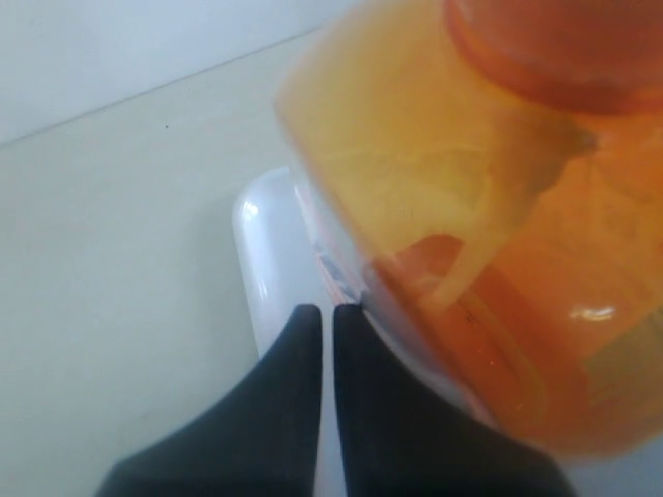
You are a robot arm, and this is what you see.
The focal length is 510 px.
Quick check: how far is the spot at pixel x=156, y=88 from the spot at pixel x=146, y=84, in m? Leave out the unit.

0.010

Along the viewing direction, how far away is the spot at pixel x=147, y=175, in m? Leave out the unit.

0.344

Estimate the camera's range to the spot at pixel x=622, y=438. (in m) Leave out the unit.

0.240

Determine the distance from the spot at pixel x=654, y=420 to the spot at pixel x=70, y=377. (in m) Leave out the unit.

0.293

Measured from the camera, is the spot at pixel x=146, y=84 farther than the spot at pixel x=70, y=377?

Yes.

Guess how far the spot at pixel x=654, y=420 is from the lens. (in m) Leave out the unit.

0.242

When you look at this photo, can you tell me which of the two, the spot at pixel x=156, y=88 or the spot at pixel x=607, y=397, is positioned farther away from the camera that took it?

spot at pixel x=156, y=88

